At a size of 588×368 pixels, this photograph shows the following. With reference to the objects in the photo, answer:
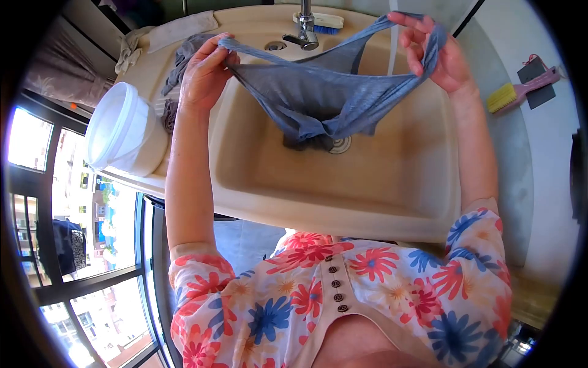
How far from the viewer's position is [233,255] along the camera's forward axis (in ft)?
4.011

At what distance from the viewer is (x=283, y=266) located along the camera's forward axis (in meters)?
0.280

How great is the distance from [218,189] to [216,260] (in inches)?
7.41

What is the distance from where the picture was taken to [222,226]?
3.872 feet

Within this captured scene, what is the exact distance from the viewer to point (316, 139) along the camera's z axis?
615mm

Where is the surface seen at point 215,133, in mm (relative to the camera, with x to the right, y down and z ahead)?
(-186, -101, 395)

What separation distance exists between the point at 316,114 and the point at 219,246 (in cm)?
112.8

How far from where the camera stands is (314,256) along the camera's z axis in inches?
11.63

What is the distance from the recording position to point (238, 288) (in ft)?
0.626

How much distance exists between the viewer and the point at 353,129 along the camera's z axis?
358 mm

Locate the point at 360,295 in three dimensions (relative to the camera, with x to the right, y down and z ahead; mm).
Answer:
(71, 132, 174)

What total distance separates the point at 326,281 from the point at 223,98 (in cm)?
43.2

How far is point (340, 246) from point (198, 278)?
235 mm

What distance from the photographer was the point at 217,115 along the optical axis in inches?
15.72

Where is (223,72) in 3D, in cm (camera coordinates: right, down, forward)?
(-11.9, -17.0, 25.5)

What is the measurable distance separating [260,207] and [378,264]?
0.806 feet

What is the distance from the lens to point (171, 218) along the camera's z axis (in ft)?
0.695

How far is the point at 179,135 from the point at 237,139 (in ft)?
0.774
